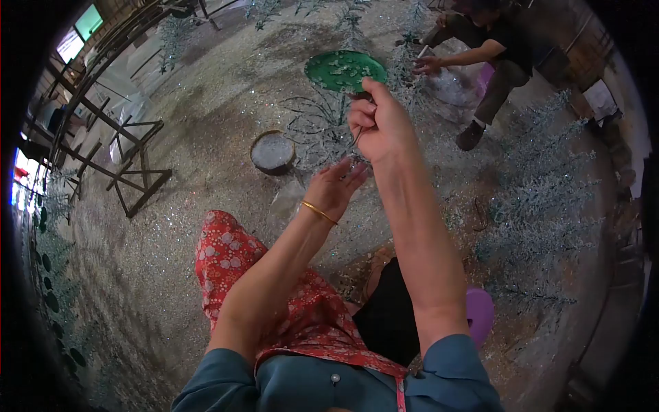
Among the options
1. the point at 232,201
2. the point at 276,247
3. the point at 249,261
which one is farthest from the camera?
the point at 232,201

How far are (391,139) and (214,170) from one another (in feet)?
2.904

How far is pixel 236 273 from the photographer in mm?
329

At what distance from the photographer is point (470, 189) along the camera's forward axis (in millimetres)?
816

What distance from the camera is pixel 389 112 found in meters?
0.198

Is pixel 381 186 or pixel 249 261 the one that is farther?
pixel 249 261

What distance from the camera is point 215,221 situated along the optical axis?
0.342 m

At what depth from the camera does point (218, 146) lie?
86.1 cm

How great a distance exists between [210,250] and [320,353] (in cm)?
25.2

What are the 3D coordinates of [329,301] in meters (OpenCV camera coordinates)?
(-0.013, 0.191, 0.394)

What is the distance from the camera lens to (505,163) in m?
0.825

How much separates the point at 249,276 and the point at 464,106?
1.280 metres

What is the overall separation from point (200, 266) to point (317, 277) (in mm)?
339

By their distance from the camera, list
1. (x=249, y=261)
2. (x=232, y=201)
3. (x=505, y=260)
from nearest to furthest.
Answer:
(x=249, y=261), (x=505, y=260), (x=232, y=201)

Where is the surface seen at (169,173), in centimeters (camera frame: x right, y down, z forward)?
(-84.2, -16.6, 81.6)

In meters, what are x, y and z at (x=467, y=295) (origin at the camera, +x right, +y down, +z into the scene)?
(0.386, 0.259, 0.487)

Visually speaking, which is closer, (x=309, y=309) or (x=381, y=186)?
(x=381, y=186)

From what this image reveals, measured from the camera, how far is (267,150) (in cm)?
76.3

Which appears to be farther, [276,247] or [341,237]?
[341,237]

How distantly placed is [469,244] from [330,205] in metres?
0.758

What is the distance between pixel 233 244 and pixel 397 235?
0.916 feet

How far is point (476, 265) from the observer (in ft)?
2.429

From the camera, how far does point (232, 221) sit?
1.205ft
